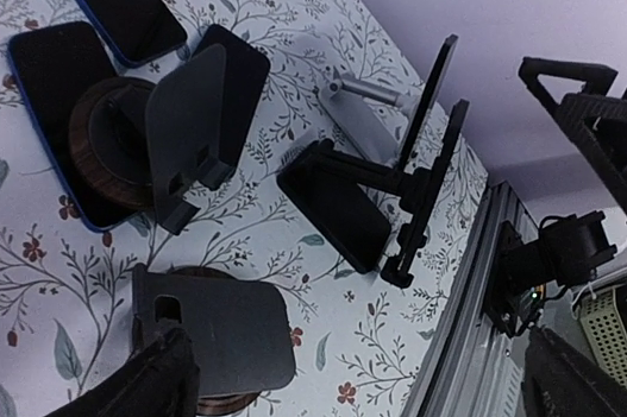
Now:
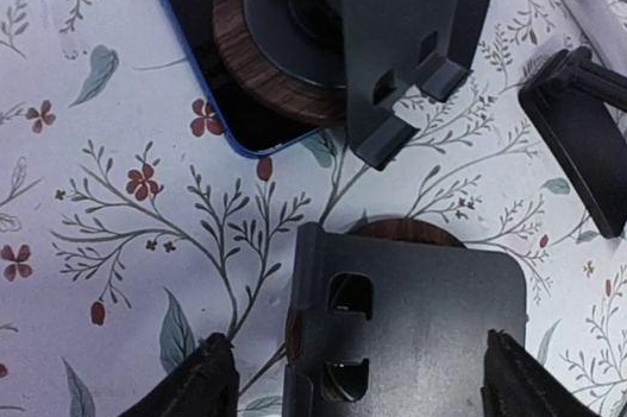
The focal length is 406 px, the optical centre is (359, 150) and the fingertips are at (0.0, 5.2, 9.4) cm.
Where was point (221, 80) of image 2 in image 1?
[77, 180]
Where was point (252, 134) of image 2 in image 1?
[99, 216]
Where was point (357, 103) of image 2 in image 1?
[159, 195]
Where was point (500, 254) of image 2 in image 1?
[263, 284]
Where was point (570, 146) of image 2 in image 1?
[320, 211]
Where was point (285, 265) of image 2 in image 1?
[126, 299]
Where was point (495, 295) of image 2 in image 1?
[262, 309]
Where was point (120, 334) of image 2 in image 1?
[28, 352]
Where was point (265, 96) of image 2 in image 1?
[105, 192]
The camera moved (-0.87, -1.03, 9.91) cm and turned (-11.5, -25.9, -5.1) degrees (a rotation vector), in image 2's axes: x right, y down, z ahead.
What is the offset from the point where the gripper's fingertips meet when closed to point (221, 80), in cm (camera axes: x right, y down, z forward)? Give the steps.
Same point in image 1: (77, 180)
Lens distortion: too large to triangulate
Depth by eye ≈ 14.5 cm
Right of the camera ≈ -5.2 cm
Down from the camera ≈ -2.7 cm
Offset = (right, down, depth) − fingertips = (-5.2, -2.7, 14.5) − (0.0, 5.2, 9.4) = (-5.2, -7.9, 5.1) cm
Is that point where the fingertips would close? no
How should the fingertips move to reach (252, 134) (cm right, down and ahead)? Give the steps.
Same point in image 1: (99, 216)
Lens distortion: too large to triangulate
Depth by eye ≈ 14.5 cm
Right of the camera = (x − centre x) × depth / focal length = (252 − 359) × 14.5 / 406 = -3.8 cm
Down from the camera = (y − centre y) × depth / focal length = (134 − 150) × 14.5 / 406 = -0.6 cm
Offset = (right, down, depth) − fingertips = (-3.8, -0.6, 14.5) − (0.0, 5.2, 9.4) = (-3.8, -5.8, 5.1) cm
Is that point where the fingertips would close? no
